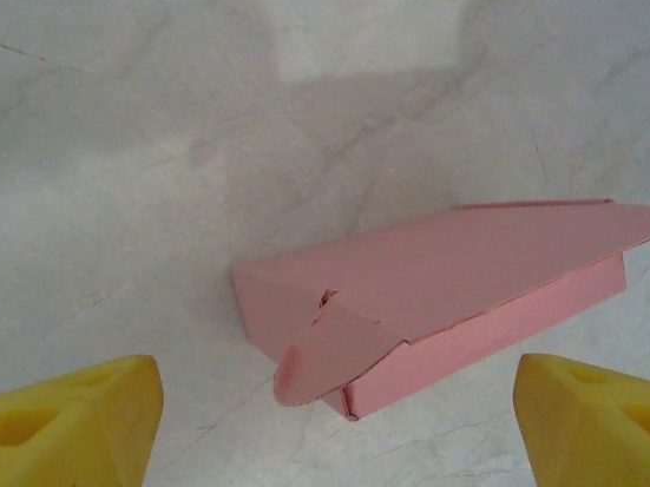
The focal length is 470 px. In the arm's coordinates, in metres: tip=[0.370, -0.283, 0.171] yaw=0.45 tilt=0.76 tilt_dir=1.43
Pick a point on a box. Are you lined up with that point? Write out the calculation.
Box: at (458, 287)
Where the gripper would land if it went straight down: (192, 323)
Error right in the image ≈ 0.056 m
Error up in the image ≈ 0.017 m
Image right, in the arm's axes = (cos(yaw), sin(yaw)) = (cos(0.45), sin(0.45)) = (0.900, 0.435)
Image up, in the arm's axes = (-sin(yaw), cos(yaw)) = (-0.435, 0.900)
Move = error right × image right + error up × image up = 0.056 × (0.900, 0.435) + 0.017 × (-0.435, 0.900) = (0.043, 0.040) m
New position = tip + move = (0.370, -0.283) + (0.043, 0.040) = (0.413, -0.243) m
Distance to move = √(0.043² + 0.040²) = 0.059 m
Lined up (within 0.02 m)? 0.059 ≥ 0.02, so no
